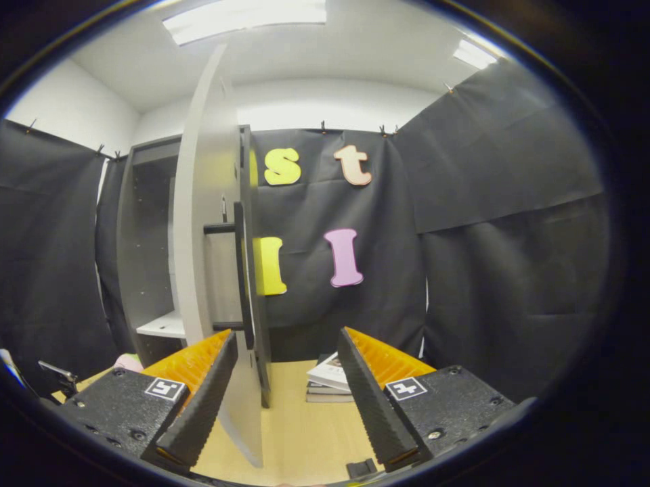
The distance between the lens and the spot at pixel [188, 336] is 12 cm.
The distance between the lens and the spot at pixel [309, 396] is 51 cm.
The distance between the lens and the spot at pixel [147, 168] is 41 cm.
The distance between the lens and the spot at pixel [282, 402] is 48 cm.
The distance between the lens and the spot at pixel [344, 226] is 93 cm.
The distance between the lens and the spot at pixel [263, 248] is 85 cm.
